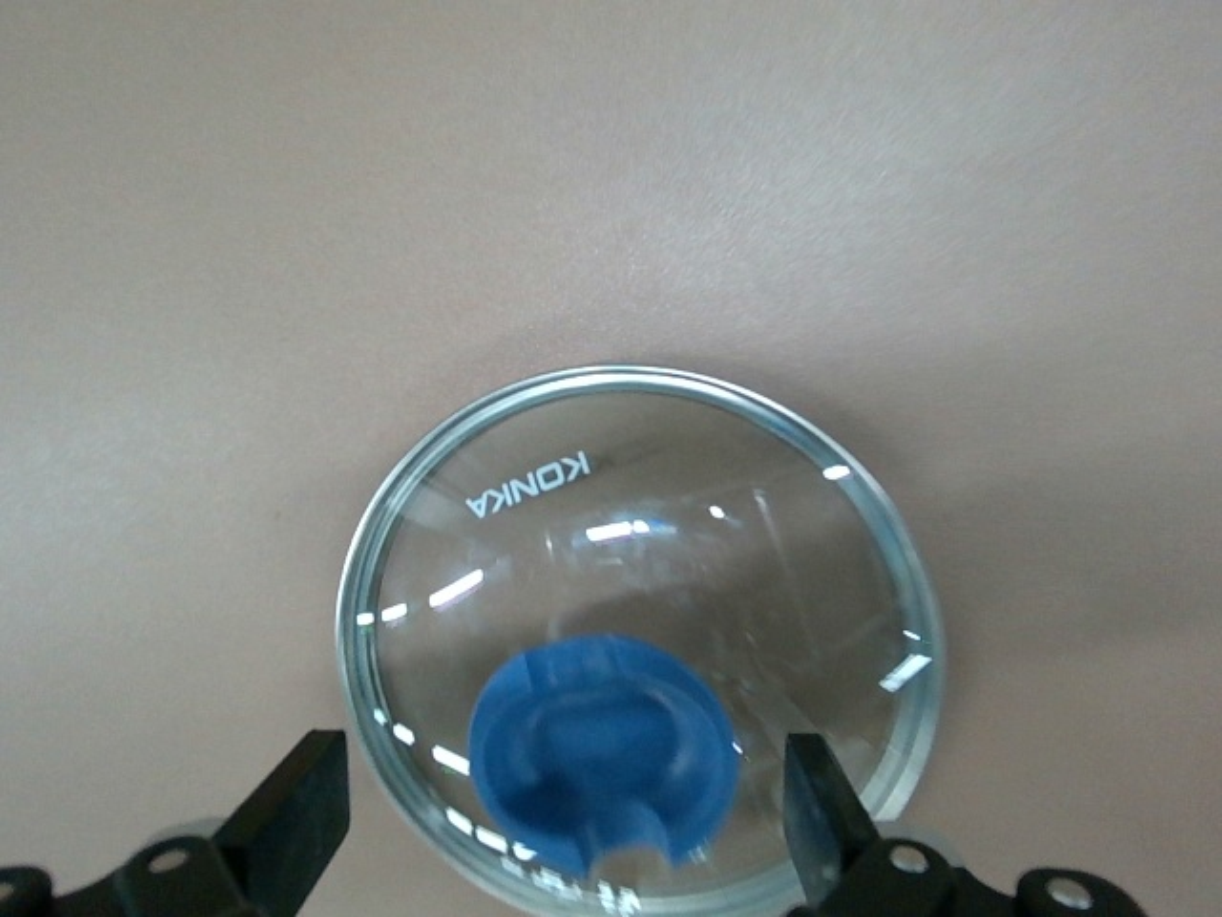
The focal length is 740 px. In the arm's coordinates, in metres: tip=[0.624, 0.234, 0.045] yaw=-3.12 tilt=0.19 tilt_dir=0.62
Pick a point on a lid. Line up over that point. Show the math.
Lid: at (625, 577)
Where the gripper would land: (574, 736)
Error right in the picture ≈ 0.005 m
Error up in the picture ≈ 0.022 m
Picture right, in the arm's axes = (cos(yaw), sin(yaw)) = (cos(-3.12), sin(-3.12)) = (-1.000, -0.022)
Picture up, in the arm's axes = (-sin(yaw), cos(yaw)) = (0.022, -1.000)
Move = error right · picture right + error up · picture up = 0.005 · (-1.000, -0.022) + 0.022 · (0.022, -1.000) = (-0.005, -0.022) m
New position = tip + move = (0.624, 0.234) + (-0.005, -0.022) = (0.619, 0.212) m
Distance to move = √((-0.005)² + (-0.022)²) = 0.023 m
Already lined up (within 0.02 m)? 0.023 ≥ 0.02, so no
